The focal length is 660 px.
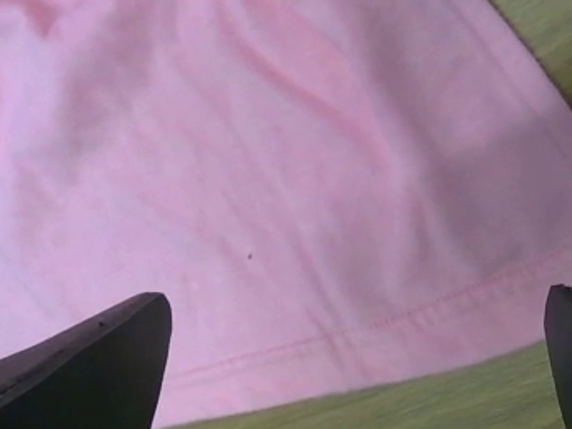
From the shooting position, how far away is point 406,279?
0.713ft

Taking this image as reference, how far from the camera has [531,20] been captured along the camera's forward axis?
0.172 metres

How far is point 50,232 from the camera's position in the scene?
29.6 centimetres

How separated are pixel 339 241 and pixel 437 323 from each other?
43 millimetres

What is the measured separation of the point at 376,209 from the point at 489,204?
0.038 meters

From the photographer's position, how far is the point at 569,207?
182 mm

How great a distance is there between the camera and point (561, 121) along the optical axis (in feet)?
0.576

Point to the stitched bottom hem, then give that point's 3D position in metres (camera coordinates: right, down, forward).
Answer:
(509, 292), at (0.070, 0.025, 0.200)

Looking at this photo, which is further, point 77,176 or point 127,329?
point 77,176

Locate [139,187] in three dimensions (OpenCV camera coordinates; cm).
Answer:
(-5.5, -1.0, 26.2)

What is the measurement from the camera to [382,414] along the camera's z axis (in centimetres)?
24.1

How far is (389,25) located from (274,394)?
0.494 ft

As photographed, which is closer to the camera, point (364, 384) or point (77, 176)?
point (364, 384)

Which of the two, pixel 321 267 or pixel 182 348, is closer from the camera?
pixel 321 267

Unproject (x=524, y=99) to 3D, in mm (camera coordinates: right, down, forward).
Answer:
(67, -32, 179)

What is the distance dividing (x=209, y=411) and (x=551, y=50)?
20.1 centimetres

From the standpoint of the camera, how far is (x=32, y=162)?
0.287m

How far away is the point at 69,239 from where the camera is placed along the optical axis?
0.958 feet
